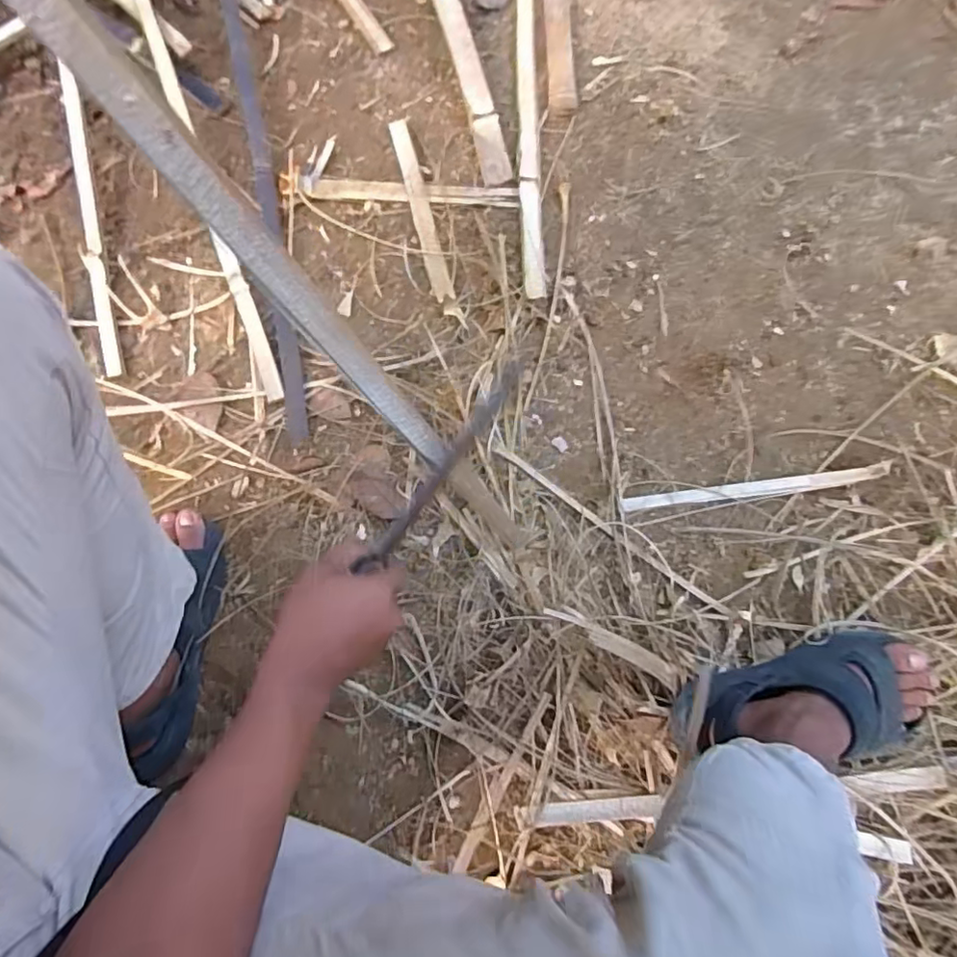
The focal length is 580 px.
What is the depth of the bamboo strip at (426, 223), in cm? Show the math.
Endpoints: (397, 120), (446, 303)
True span: about 26.9 cm
Span in pixels = sqrt((446 - 397)^2 + (303 - 120)^2) = 189 px
Distance = focal length * true span / span in pixels = 580 * 26.9 / 189 = 82.6 cm
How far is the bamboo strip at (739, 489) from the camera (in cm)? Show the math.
Endpoints: (621, 509), (889, 471)
True span: about 32.9 cm
Span in pixels = sqrt((889 - 621)^2 + (509 - 471)^2) = 271 px
Distance = focal length * true span / span in pixels = 580 * 32.9 / 271 = 70.4 cm
